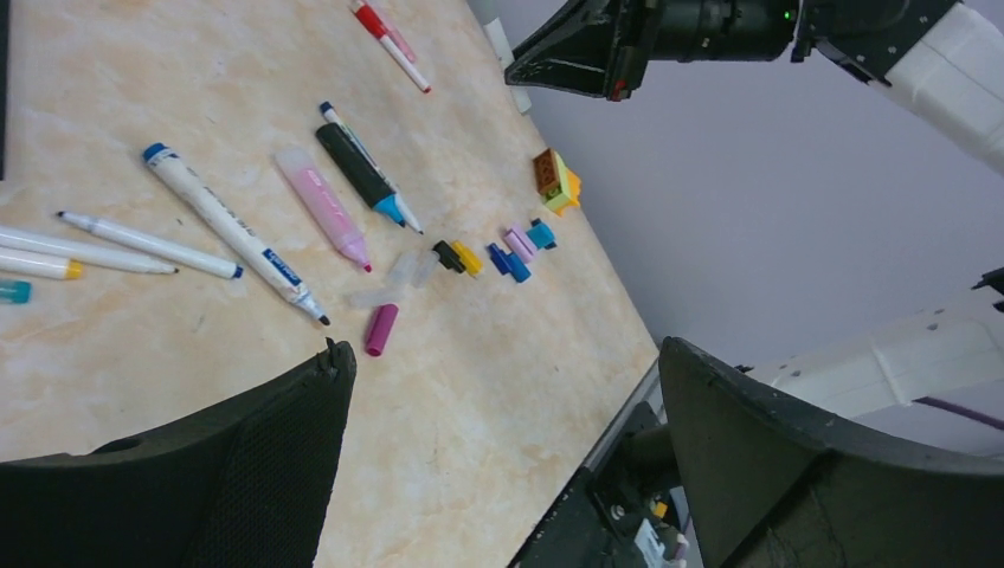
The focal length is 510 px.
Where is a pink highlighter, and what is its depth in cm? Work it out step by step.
Pixel: (297, 168)
Edges: (285, 149), (367, 271)
Apparent size = sqrt((367 - 285)^2 + (271 - 149)^2) = 147 px
True size: about 10.3 cm
Depth = focal length * true size / apparent size = 510 * 10.3 / 147 = 35.7 cm
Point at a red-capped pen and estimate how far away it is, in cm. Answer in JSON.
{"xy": [388, 44], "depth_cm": 53.6}
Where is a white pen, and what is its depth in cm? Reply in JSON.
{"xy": [105, 230], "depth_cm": 24.9}
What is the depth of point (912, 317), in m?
0.402
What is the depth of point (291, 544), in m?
0.104
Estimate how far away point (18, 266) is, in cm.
21.8
